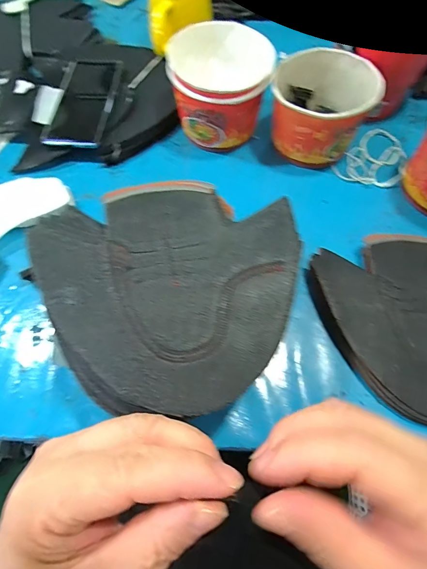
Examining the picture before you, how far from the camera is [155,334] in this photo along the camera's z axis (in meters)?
0.22

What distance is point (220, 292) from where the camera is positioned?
23.4 centimetres

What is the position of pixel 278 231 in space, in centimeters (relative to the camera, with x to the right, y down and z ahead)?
(5.1, -4.2, 25.9)

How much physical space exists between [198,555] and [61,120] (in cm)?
48.4

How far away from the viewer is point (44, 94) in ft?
1.46

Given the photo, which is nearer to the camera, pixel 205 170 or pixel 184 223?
pixel 184 223

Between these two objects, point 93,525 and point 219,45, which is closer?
point 93,525

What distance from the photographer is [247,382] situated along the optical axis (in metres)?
0.22

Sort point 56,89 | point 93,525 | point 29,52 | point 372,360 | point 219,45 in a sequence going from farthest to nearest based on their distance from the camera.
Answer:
1. point 29,52
2. point 56,89
3. point 219,45
4. point 372,360
5. point 93,525

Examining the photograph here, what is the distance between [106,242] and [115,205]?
0.117 ft

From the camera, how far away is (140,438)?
138 mm

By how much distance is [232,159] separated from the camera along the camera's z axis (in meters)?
0.44

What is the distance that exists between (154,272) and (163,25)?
1.362 ft

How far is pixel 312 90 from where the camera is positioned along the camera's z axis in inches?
17.02

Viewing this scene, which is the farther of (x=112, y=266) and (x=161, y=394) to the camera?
(x=112, y=266)

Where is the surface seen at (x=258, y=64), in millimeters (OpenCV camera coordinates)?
(56, -277, 416)

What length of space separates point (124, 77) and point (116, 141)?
119 millimetres

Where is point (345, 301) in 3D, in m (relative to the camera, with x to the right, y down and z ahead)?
(0.126, 0.016, 0.315)

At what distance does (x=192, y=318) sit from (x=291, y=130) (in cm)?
27.8

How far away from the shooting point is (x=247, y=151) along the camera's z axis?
437 mm

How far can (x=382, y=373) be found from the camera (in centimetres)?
28.9

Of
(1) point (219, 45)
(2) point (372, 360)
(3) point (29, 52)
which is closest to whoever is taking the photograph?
(2) point (372, 360)

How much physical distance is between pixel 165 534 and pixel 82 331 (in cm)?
13.8
